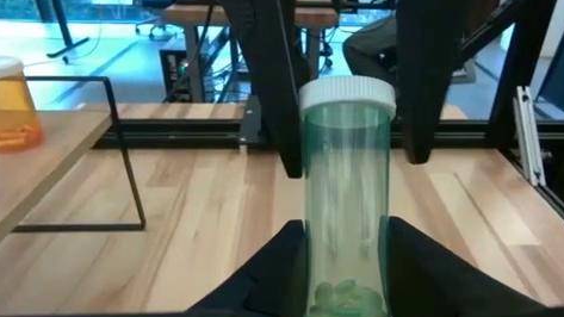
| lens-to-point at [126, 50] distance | 3.847 m |
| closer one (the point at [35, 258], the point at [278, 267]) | The point at [278, 267] |
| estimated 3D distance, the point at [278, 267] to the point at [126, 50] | 4.194 m |
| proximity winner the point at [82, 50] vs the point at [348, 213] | The point at [348, 213] |
